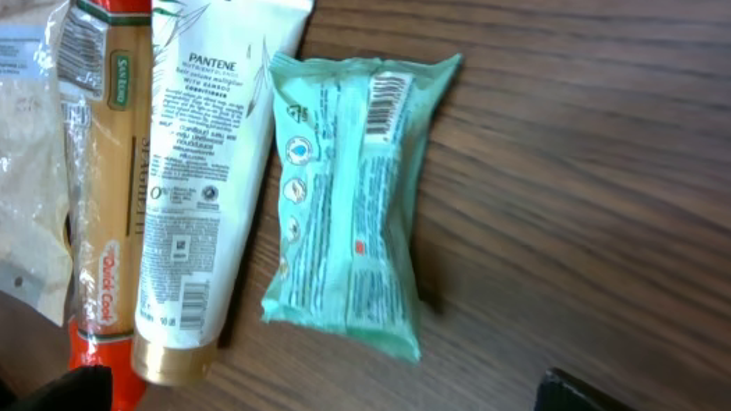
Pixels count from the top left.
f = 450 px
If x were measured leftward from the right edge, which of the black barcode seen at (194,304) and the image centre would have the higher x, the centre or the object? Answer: The object
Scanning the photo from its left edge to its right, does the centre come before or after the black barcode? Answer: After
